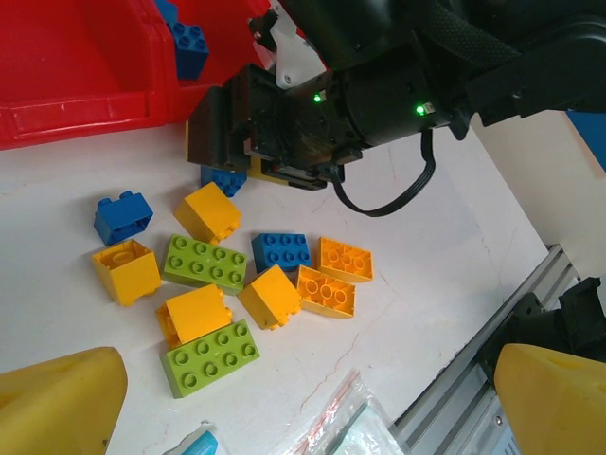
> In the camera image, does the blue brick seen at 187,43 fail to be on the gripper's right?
yes
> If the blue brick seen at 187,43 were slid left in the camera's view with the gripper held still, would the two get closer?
no
